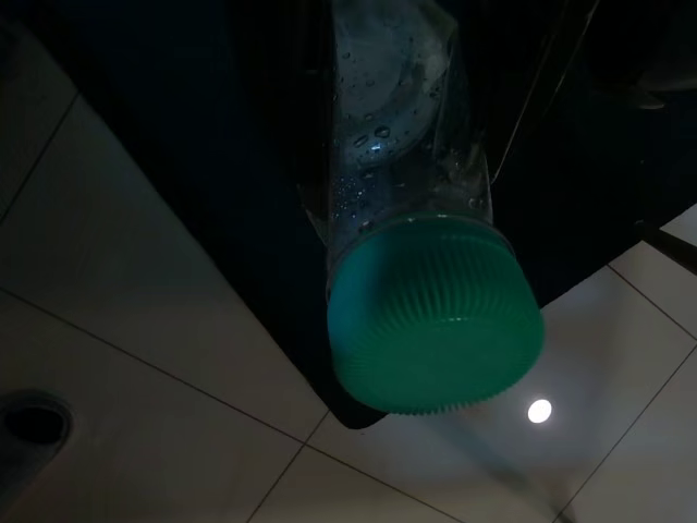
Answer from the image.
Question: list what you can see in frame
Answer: clear bottle with green cap, dark surface, tiled floor, bright light spot

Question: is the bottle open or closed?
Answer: It's closed, with the cap on.

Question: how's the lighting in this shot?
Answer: very dim, heavy shadows

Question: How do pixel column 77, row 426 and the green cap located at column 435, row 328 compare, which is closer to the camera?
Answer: The green cap located at column 435, row 328.

